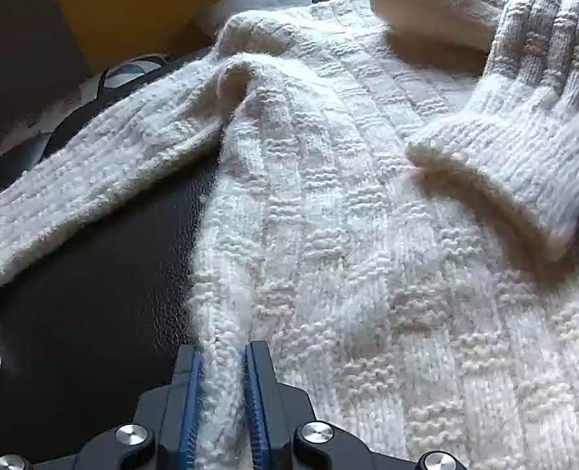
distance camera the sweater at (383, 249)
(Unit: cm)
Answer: 14.6
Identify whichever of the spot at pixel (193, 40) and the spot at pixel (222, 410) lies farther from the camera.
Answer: spot at pixel (193, 40)
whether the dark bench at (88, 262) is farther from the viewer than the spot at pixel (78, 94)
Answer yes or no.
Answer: no
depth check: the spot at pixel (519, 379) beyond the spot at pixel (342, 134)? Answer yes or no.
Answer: no
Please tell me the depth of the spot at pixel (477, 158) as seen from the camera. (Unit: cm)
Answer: 14.8
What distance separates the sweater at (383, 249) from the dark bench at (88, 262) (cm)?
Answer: 13.9
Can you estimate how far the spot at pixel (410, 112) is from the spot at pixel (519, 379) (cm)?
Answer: 14.8
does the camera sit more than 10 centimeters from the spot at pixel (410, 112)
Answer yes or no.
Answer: yes
